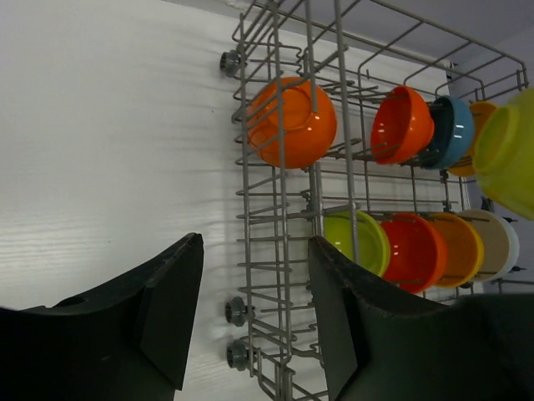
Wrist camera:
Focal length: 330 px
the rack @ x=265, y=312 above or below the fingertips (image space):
Below
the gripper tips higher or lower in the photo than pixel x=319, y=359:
Higher
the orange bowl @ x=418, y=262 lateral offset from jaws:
202 mm to the right
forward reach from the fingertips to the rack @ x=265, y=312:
76 mm
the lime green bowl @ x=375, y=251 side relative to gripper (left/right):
Right
